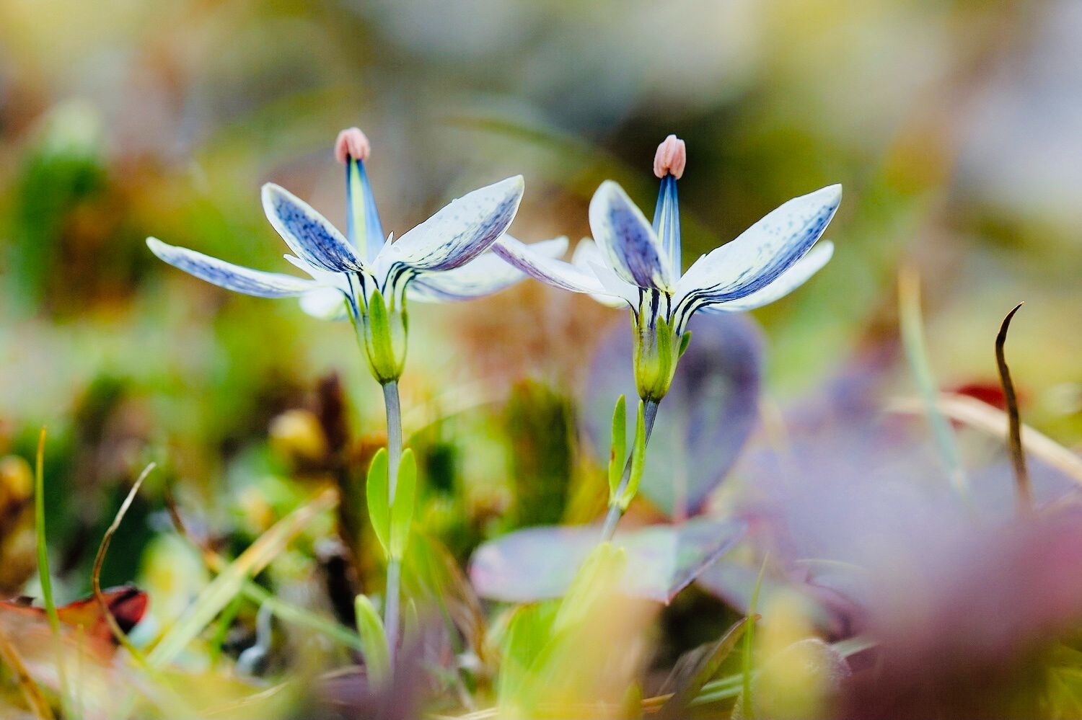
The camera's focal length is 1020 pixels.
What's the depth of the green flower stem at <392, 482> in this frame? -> 5.1 cm
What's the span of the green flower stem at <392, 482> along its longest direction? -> 1.4 cm
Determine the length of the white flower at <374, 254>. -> 2.0 cm
